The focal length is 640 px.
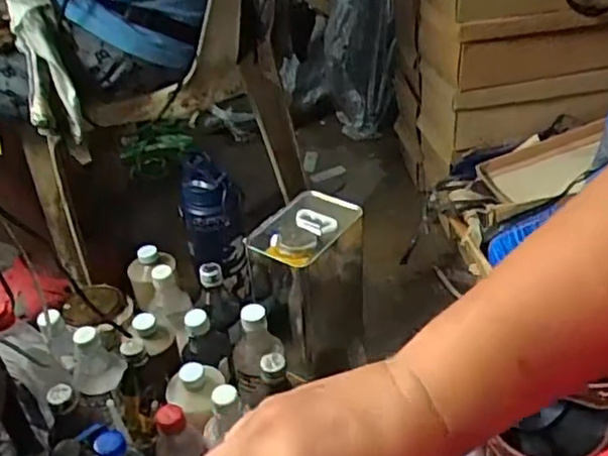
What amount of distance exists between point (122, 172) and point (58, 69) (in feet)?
2.148

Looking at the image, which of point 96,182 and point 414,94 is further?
point 96,182

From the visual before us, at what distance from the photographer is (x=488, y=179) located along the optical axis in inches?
40.82

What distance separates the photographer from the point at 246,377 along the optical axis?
848mm

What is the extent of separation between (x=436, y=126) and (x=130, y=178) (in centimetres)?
72.1

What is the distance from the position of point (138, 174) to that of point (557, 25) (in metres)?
0.910

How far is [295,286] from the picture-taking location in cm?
93.3

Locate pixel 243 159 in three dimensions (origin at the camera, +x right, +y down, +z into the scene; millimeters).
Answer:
(-149, -168, 1584)

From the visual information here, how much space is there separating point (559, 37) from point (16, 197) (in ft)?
2.881

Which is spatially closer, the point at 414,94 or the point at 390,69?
the point at 414,94

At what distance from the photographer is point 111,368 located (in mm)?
859

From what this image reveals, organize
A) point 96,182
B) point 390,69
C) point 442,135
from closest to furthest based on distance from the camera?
point 442,135 < point 96,182 < point 390,69

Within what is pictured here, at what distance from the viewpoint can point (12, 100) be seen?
830 mm

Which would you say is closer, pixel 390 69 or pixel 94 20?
pixel 94 20

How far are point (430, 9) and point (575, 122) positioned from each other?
317mm

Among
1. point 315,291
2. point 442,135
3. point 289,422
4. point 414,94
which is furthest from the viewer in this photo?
point 414,94

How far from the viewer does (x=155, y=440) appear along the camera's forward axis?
0.745m

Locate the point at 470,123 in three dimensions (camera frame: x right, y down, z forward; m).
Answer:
(0.271, -0.170, 1.045)

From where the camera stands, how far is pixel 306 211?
916 millimetres

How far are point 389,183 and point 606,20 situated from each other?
1.682ft

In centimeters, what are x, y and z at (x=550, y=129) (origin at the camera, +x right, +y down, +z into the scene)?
(41.5, -16.6, 108.1)

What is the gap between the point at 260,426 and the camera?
286 mm

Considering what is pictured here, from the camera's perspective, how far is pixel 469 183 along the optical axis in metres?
1.059
